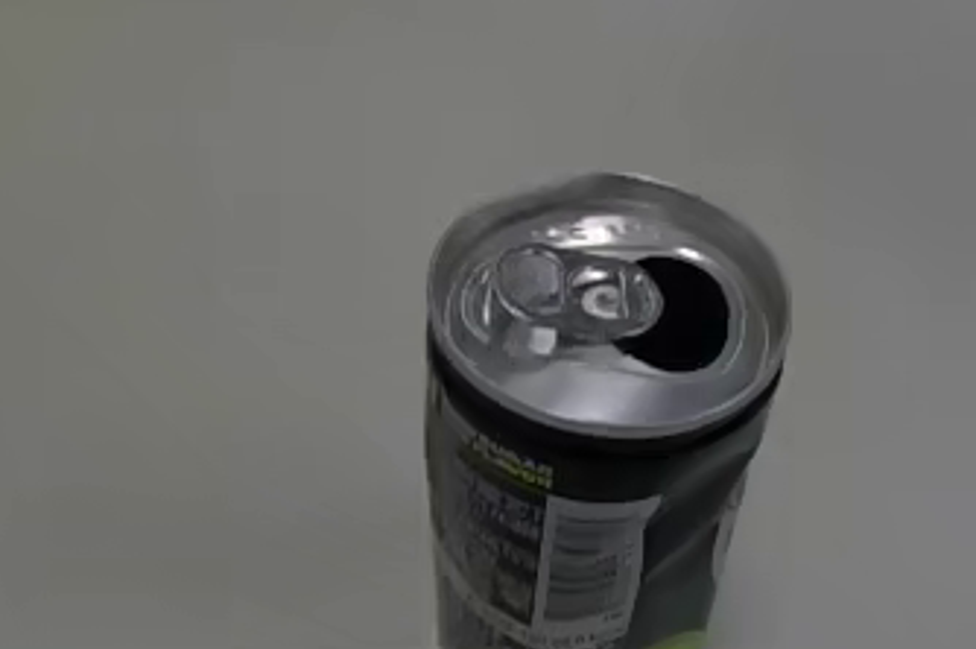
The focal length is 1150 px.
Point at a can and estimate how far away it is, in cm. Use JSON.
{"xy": [597, 404], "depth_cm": 15.3}
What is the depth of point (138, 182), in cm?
33.1
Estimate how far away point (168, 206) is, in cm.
32.5
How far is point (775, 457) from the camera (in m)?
0.280
